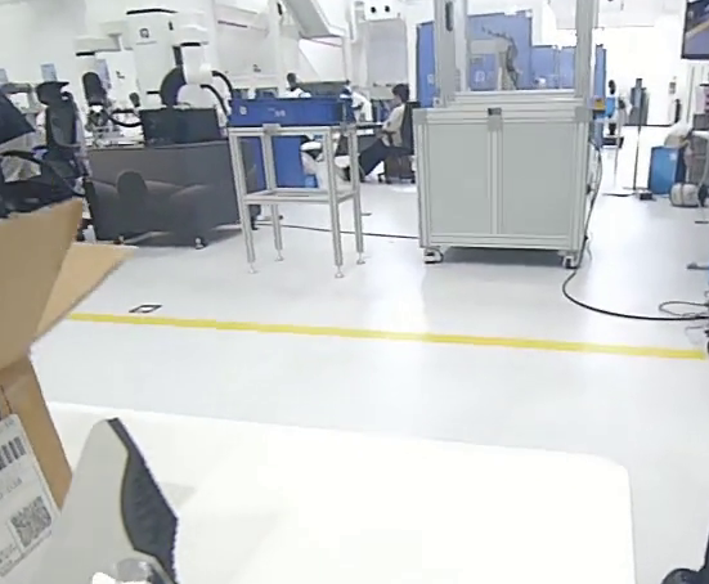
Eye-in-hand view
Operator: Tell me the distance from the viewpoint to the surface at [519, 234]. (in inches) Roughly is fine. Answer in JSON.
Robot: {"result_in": 133}
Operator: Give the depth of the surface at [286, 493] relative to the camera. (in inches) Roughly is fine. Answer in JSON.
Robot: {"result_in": 20}
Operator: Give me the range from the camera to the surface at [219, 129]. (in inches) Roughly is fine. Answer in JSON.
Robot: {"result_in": 177}
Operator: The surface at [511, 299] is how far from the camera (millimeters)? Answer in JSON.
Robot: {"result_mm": 2796}
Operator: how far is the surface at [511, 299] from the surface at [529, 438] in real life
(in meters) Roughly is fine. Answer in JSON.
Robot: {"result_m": 1.24}
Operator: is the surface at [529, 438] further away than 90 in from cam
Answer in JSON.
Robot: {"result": false}
